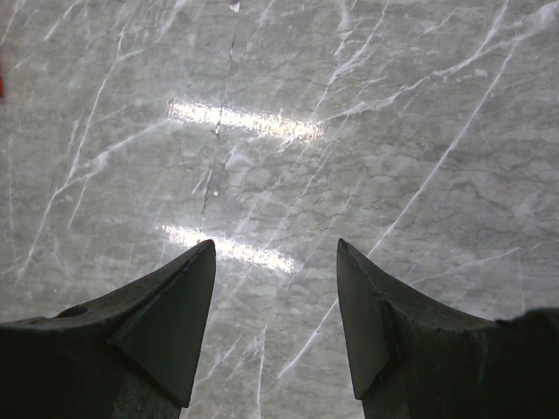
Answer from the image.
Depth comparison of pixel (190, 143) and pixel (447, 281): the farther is pixel (190, 143).
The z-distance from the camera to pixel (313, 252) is 29.9cm.
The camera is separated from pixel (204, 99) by 30.9cm.
